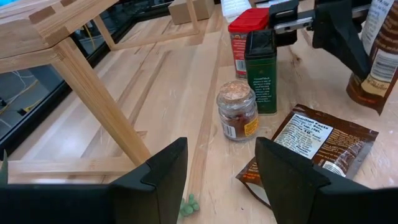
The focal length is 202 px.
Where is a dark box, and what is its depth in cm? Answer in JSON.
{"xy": [261, 71], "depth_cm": 20.4}
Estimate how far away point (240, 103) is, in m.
0.191
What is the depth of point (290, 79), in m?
0.281
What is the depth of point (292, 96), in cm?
25.6
